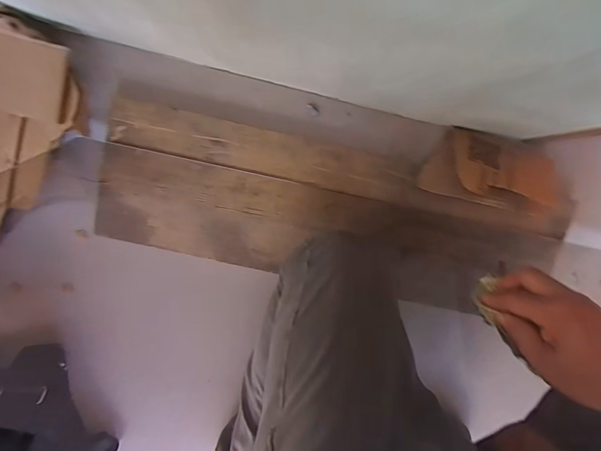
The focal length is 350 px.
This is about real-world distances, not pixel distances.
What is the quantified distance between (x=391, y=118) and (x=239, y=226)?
0.294 metres

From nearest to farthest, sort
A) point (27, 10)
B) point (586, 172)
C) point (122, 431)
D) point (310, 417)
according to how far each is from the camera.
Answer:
point (310, 417) → point (27, 10) → point (586, 172) → point (122, 431)

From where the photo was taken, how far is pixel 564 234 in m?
0.572

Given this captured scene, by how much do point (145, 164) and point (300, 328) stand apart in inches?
13.84

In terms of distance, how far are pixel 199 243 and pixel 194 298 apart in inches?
7.59

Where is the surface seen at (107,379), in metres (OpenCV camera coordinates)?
(-0.364, 0.291, 0.652)

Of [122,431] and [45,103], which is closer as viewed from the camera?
[45,103]

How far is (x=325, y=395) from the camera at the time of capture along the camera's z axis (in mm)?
361

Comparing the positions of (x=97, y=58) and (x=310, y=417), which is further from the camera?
(x=97, y=58)

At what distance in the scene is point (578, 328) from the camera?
0.280 meters

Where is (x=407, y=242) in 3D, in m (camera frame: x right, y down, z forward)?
(0.179, 0.028, 0.575)

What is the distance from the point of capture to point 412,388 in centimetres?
41.1

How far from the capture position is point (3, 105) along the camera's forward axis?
490 mm

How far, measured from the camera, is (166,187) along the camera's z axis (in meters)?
0.552

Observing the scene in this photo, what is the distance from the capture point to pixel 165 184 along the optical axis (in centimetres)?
55.2

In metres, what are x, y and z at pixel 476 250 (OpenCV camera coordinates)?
(0.286, 0.041, 0.562)

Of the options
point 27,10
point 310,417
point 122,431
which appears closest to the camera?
point 310,417

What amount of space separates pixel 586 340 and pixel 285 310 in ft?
0.959

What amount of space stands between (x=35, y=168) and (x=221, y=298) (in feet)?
1.293

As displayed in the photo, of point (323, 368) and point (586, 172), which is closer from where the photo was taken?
point (323, 368)

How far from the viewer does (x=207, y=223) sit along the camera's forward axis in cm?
55.8

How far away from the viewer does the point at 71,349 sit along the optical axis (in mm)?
631

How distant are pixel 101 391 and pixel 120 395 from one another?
0.115ft
